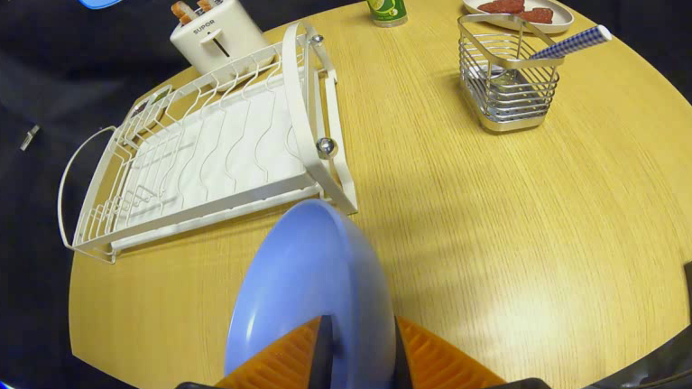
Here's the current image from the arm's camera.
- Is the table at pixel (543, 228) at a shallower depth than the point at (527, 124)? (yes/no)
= Yes
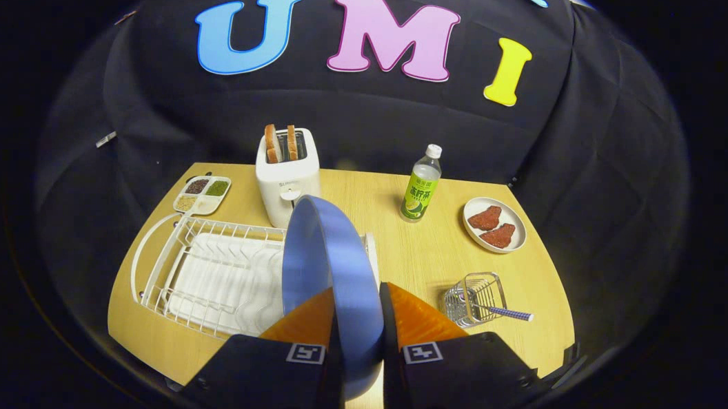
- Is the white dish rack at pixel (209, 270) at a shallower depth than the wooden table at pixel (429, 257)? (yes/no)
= Yes
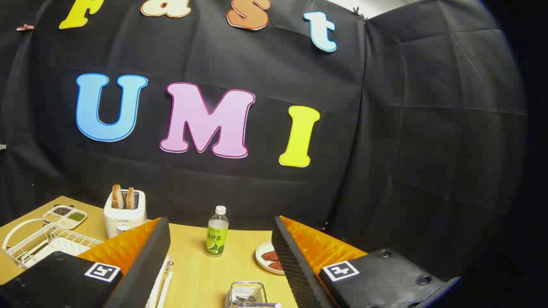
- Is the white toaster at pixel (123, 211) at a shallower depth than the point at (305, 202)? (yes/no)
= Yes
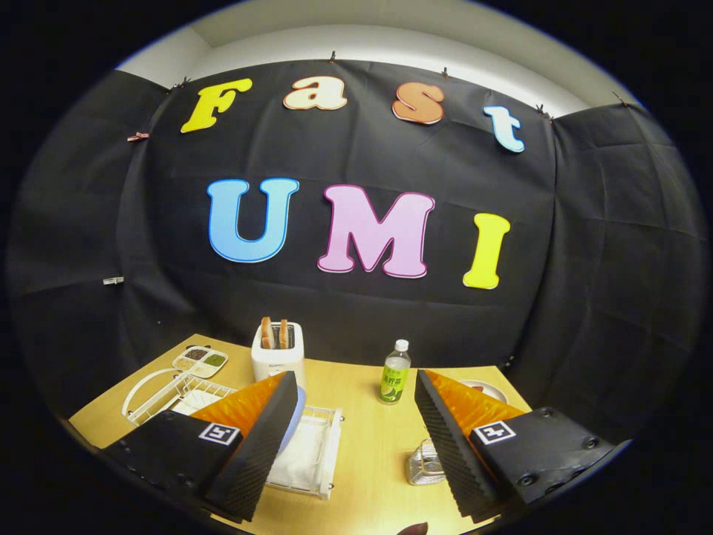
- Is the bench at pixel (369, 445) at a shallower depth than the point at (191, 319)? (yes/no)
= Yes
